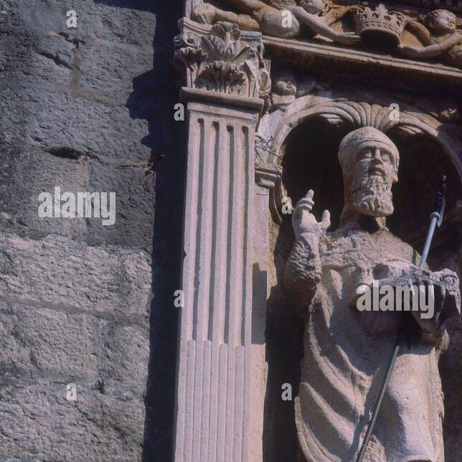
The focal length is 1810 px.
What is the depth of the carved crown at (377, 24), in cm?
673.4
